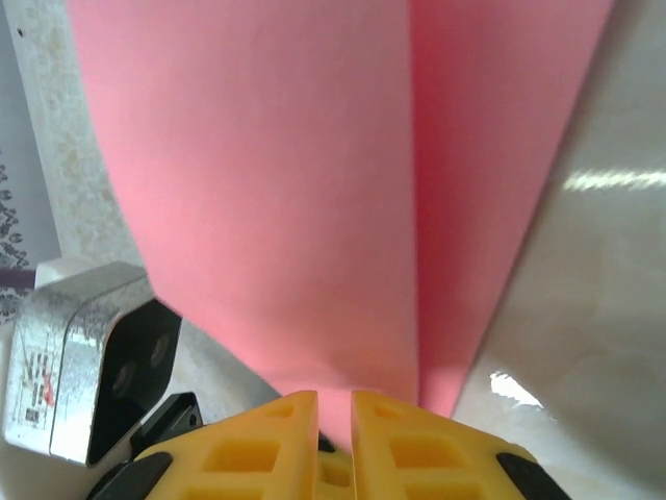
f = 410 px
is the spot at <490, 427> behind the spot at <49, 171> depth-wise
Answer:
no
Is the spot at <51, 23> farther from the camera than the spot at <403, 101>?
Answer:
yes
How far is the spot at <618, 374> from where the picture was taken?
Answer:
7.7 centimetres
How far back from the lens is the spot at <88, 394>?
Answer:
9.1 centimetres
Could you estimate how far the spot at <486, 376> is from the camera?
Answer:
9.9 centimetres
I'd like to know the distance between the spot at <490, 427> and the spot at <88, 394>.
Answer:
9.5 centimetres
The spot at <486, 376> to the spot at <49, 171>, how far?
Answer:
54.5 centimetres
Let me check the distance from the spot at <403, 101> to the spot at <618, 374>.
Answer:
7.1 centimetres
